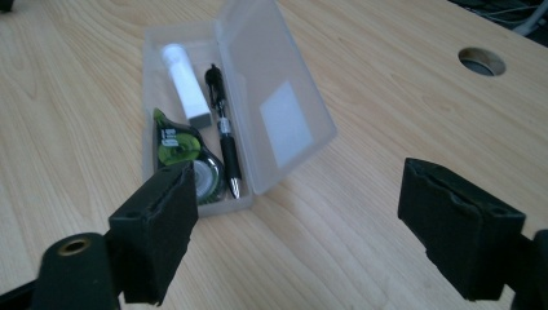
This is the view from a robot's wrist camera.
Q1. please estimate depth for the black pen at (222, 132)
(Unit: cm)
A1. 23 centimetres.

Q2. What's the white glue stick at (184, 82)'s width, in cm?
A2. 2 centimetres.

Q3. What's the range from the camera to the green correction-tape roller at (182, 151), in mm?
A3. 211 millimetres.

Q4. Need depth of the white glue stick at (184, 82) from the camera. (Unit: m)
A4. 0.24 metres.

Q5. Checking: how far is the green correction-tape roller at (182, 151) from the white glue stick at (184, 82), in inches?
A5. 3 inches.

